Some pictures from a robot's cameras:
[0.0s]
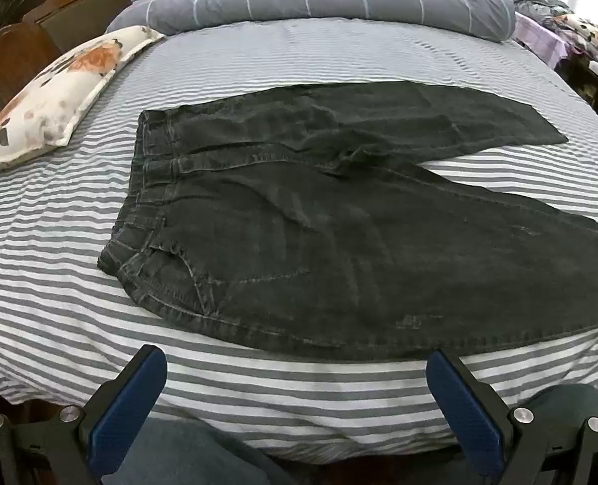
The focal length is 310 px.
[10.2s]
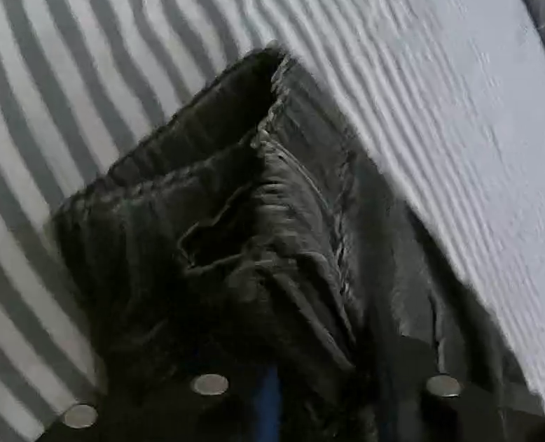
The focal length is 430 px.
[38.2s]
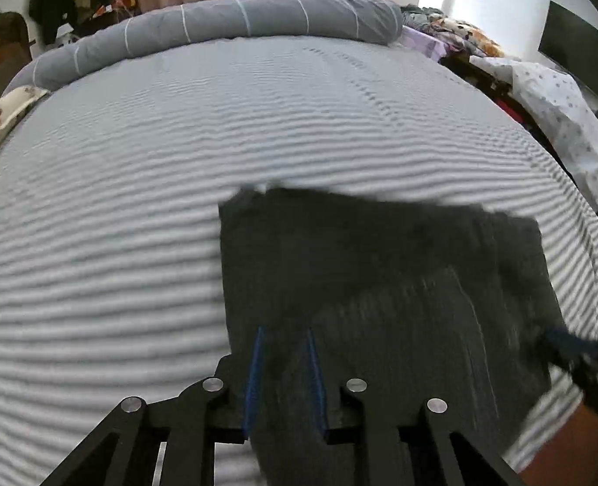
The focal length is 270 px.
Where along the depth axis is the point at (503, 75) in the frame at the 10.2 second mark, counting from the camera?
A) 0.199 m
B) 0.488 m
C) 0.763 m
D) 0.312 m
B
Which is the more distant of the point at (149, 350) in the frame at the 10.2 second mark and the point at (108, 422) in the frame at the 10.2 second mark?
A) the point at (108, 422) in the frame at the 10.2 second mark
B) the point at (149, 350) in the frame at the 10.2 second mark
B
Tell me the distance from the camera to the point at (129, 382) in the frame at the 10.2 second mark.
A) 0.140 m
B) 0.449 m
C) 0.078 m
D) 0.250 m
A
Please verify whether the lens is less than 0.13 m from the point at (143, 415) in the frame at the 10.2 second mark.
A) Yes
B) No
A
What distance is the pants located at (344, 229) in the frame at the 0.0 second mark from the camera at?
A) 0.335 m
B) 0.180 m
A
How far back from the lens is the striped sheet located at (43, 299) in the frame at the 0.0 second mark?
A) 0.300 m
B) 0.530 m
A
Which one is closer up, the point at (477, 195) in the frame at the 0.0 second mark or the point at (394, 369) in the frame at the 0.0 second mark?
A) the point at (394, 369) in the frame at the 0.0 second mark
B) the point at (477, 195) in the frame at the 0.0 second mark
A
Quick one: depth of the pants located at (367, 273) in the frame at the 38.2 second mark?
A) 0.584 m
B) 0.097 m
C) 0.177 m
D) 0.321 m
C
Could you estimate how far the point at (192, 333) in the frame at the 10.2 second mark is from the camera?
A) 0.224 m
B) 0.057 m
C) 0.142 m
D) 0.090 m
C
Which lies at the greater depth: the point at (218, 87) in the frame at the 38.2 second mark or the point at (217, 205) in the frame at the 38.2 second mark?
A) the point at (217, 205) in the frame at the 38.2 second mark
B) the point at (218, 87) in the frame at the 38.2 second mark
B
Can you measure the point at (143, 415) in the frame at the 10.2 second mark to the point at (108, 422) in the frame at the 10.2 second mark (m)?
0.007 m
